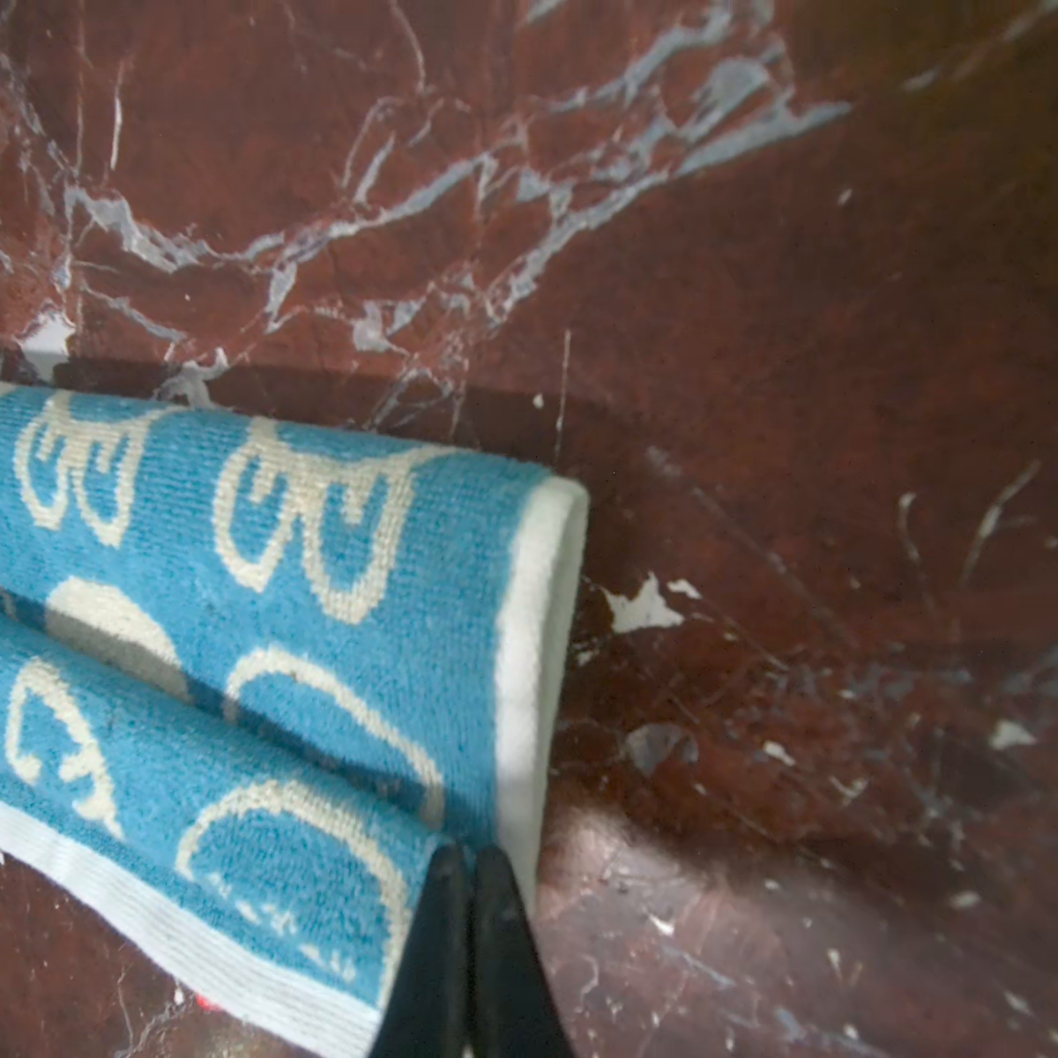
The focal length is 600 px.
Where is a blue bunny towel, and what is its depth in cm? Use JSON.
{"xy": [186, 644], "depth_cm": 12.1}
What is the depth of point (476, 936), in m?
0.074
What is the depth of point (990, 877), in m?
0.086
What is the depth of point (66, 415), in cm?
12.9
